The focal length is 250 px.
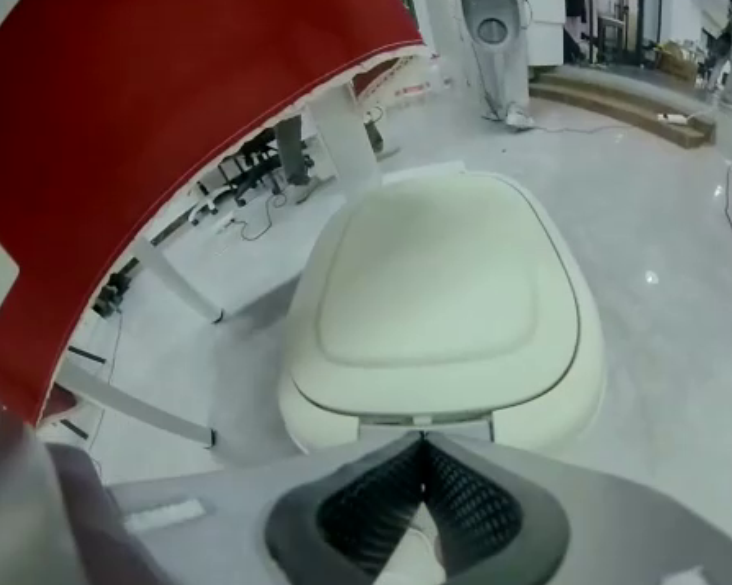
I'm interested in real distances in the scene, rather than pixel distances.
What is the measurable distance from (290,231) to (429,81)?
2.166 metres

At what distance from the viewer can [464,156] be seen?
1.159 metres

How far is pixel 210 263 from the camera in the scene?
54.29 inches

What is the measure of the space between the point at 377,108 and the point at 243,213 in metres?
1.554

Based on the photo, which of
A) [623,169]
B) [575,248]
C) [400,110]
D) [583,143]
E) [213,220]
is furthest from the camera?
[400,110]

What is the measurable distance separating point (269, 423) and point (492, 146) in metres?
1.573

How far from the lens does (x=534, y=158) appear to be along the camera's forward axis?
958 millimetres

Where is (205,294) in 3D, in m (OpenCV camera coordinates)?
(-0.787, -0.002, 1.166)

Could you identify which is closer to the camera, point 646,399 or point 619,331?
point 646,399

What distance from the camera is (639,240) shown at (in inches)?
19.16

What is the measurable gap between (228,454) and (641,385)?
1.032 m

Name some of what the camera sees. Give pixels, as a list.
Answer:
- closed lid (441, 310)

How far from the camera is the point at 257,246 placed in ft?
4.062

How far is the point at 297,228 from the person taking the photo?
1.190 m

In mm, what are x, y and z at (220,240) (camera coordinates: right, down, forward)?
(-939, -338, 1544)

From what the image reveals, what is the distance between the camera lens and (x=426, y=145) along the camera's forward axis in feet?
4.609

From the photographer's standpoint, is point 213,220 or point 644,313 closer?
point 644,313

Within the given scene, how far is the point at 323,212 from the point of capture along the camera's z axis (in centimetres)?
119.8
